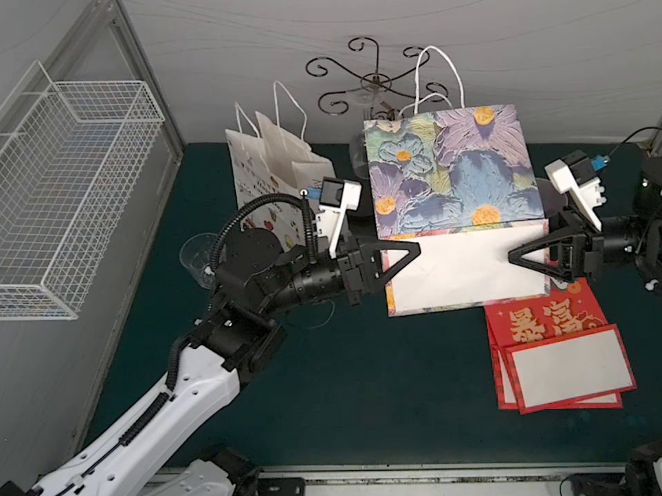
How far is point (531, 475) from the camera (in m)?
0.79
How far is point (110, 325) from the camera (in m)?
0.98
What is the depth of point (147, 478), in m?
0.47
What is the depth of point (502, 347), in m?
0.89
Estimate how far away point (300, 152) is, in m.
0.90
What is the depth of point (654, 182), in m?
0.56
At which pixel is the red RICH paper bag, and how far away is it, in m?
(503, 366), 0.873 m
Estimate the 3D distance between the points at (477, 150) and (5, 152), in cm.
63.5
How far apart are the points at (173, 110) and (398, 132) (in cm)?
74.3
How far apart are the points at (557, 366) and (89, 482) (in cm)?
69.5
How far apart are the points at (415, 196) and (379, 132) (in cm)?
9.9
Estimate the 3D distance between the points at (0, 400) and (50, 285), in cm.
29.0
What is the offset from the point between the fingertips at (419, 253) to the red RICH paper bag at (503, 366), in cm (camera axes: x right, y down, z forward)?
15.5, 22.6, 24.6
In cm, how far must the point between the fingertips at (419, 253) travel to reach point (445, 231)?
4.2
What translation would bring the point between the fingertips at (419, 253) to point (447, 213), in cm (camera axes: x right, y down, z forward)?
3.5, -5.0, -0.2
